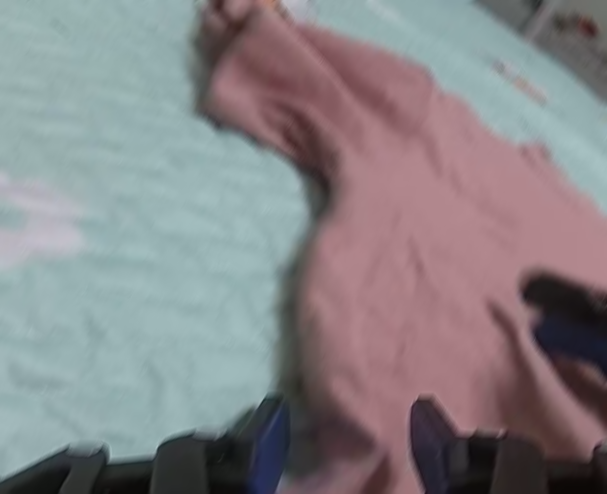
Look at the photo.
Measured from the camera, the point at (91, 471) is 88 mm away.
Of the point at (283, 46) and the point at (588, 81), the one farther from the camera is the point at (588, 81).
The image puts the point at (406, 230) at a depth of 242 mm.
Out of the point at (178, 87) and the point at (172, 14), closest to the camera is the point at (178, 87).
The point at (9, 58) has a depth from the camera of 211 mm.
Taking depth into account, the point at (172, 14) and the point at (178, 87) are 94 mm apart.
